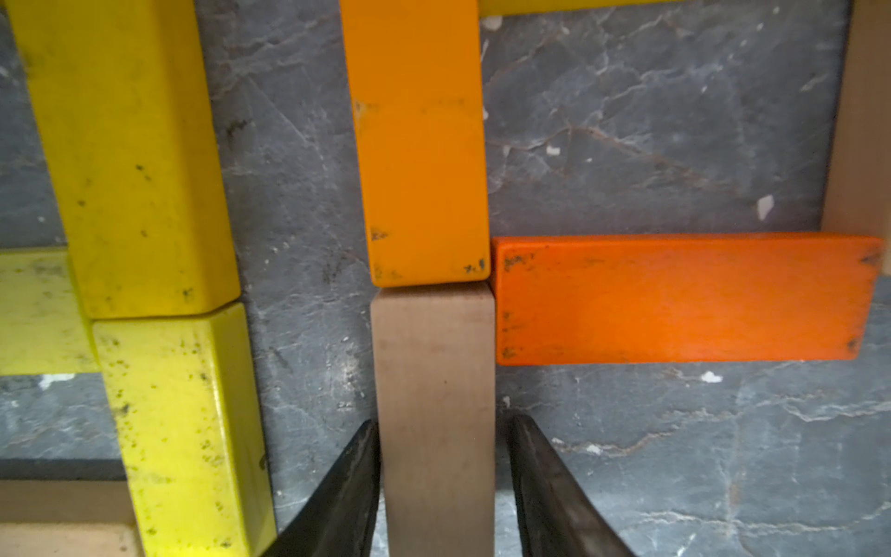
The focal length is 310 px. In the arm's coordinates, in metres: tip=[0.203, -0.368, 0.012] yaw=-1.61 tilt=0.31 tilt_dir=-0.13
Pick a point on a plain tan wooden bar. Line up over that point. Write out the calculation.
Plain tan wooden bar: at (435, 385)
Spot straight below the gripper: (444, 442)
Gap right in the picture ~ -0.003 m
Gap up in the picture ~ 0.026 m
Picture right, in the arm's axes = (cos(yaw), sin(yaw)) = (cos(-1.61), sin(-1.61)) = (-0.039, -0.999)
Picture up, in the arm's axes = (-sin(yaw), cos(yaw)) = (0.999, -0.039)
Move = gap right * picture right + gap up * picture up = -0.003 * (-0.039, -0.999) + 0.026 * (0.999, -0.039) = (0.026, 0.002) m
Target = tip + move = (0.203, -0.368) + (0.026, 0.002) = (0.229, -0.366) m
Length of the move = sqrt(0.026**2 + 0.002**2) = 0.026 m
Lined up before the move (within 0.02 m)? 0.026 >= 0.02, so no
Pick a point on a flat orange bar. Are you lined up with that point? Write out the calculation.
Flat orange bar: at (684, 298)
Spot straight below the gripper: (444, 442)
Gap right in the picture ~ 0.056 m
Gap up in the picture ~ 0.046 m
Picture right, in the arm's axes = (cos(yaw), sin(yaw)) = (cos(-1.61), sin(-1.61)) = (-0.039, -0.999)
Picture up, in the arm's axes = (-sin(yaw), cos(yaw)) = (0.999, -0.039)
Move = gap right * picture right + gap up * picture up = 0.056 * (-0.039, -0.999) + 0.046 * (0.999, -0.039) = (0.044, -0.058) m
Target = tip + move = (0.203, -0.368) + (0.044, -0.058) = (0.247, -0.426) m
Length of the move = sqrt(0.044**2 + (-0.058)**2) = 0.073 m
Lined up (within 0.02 m)? 0.073 >= 0.02, so no
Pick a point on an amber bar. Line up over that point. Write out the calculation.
Amber bar: at (418, 144)
Spot straight below the gripper: (444, 442)
Gap right in the picture ~ -0.006 m
Gap up in the picture ~ 0.079 m
Picture right, in the arm's axes = (cos(yaw), sin(yaw)) = (cos(-1.61), sin(-1.61)) = (-0.039, -0.999)
Picture up, in the arm's axes = (-sin(yaw), cos(yaw)) = (0.999, -0.039)
Move = gap right * picture right + gap up * picture up = -0.006 * (-0.039, -0.999) + 0.079 * (0.999, -0.039) = (0.079, 0.003) m
Target = tip + move = (0.203, -0.368) + (0.079, 0.003) = (0.282, -0.365) m
Length of the move = sqrt(0.079**2 + 0.003**2) = 0.079 m
Lined up before the move (within 0.02 m)? 0.079 >= 0.02, so no
